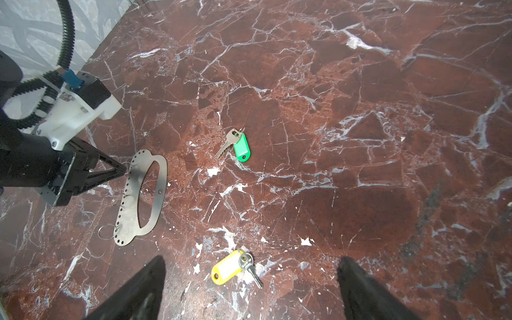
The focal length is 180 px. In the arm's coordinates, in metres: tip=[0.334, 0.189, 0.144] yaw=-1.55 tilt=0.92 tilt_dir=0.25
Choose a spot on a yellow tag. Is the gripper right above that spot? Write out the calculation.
Yellow tag: pixel (224, 270)
Going straight down, the gripper lands at: (280, 254)
Gap right in the picture ≈ -0.069 m
Gap up in the picture ≈ -0.016 m
Picture right, in the arm's axes = (cos(yaw), sin(yaw)) = (cos(-1.55), sin(-1.55)) = (0.021, -1.000)
Picture up, in the arm's axes = (-sin(yaw), cos(yaw)) = (1.000, 0.021)
Move = gap right · picture right + gap up · picture up = -0.069 · (0.021, -1.000) + (-0.016) · (1.000, 0.021) = (-0.017, 0.069) m
New position = tip + move = (0.334, 0.189) + (-0.017, 0.069) = (0.317, 0.258) m
Length of the move = √((-0.017)² + 0.069²) = 0.071 m
Lined up (within 0.02 m)? 0.071 ≥ 0.02, so no
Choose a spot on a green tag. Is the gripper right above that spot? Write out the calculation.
Green tag: pixel (242, 151)
Going straight down, the gripper lands at: (280, 254)
Gap right in the picture ≈ -0.045 m
Gap up in the picture ≈ 0.131 m
Picture right, in the arm's axes = (cos(yaw), sin(yaw)) = (cos(-1.55), sin(-1.55)) = (0.021, -1.000)
Picture up, in the arm's axes = (-sin(yaw), cos(yaw)) = (1.000, 0.021)
Move = gap right · picture right + gap up · picture up = -0.045 · (0.021, -1.000) + 0.131 · (1.000, 0.021) = (0.130, 0.048) m
New position = tip + move = (0.334, 0.189) + (0.130, 0.048) = (0.464, 0.237) m
Length of the move = √(0.130² + 0.048²) = 0.139 m
Lined up (within 0.02 m)? 0.139 ≥ 0.02, so no
